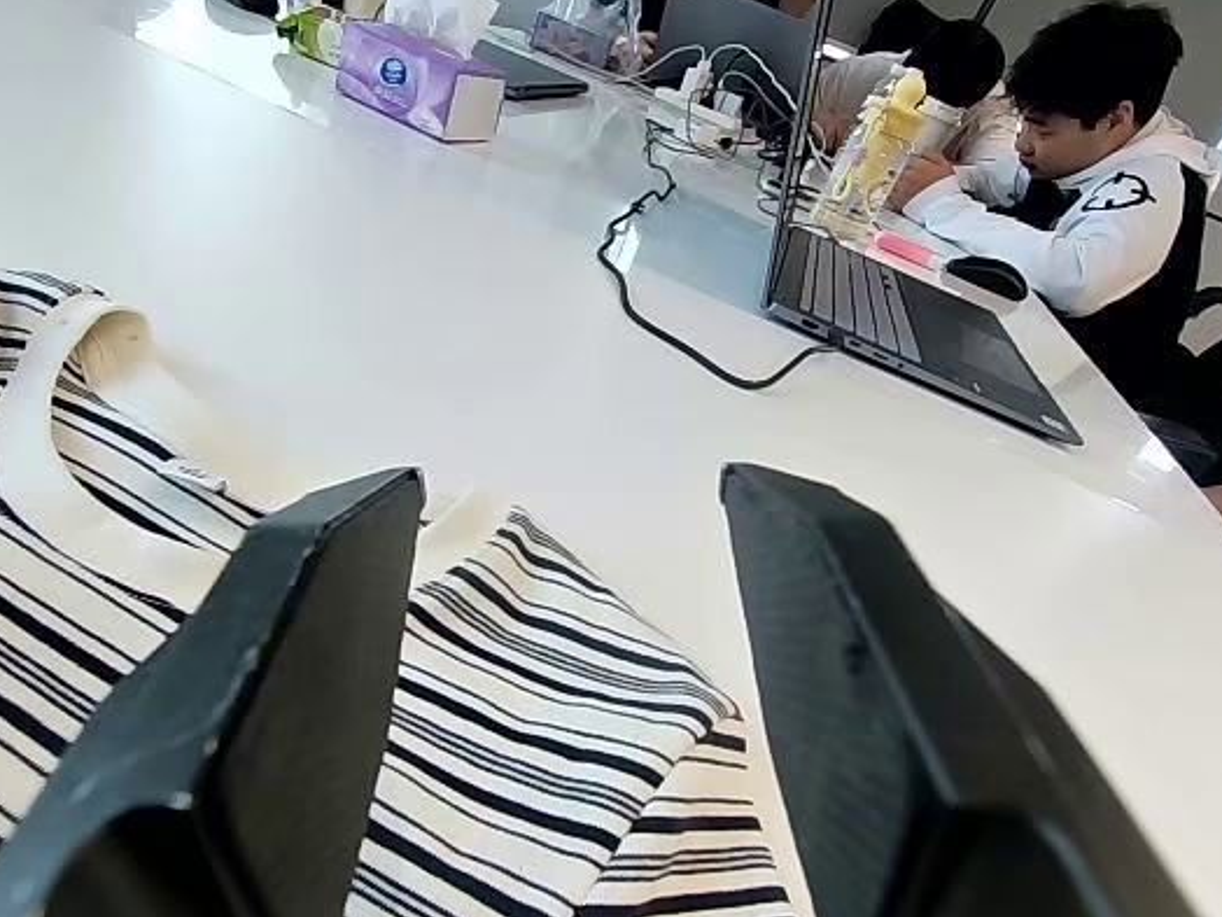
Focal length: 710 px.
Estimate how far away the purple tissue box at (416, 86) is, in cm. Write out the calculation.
Real size: about 6.9 cm
Opposite edges: (402, 121), (435, 44)
Apparent size = sqrt((435 - 402)^2 + (121 - 44)^2) = 84 px
Depth = focal length * real size / apparent size = 710 * 6.9 / 84 = 58.3 cm
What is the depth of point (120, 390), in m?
0.23
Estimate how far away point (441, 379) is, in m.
0.31
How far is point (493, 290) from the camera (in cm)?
40.5
